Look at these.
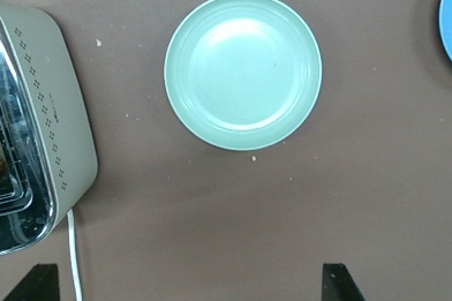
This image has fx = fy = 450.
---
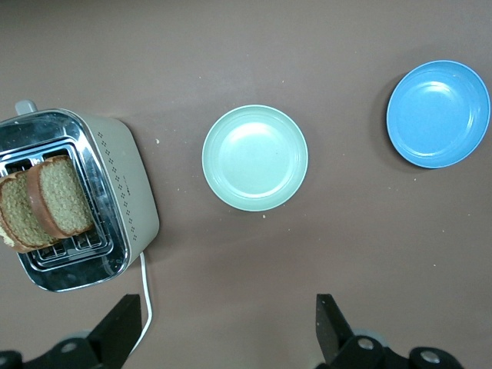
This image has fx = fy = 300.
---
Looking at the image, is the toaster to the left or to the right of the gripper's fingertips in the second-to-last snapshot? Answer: left
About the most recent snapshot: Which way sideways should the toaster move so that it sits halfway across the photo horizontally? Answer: right
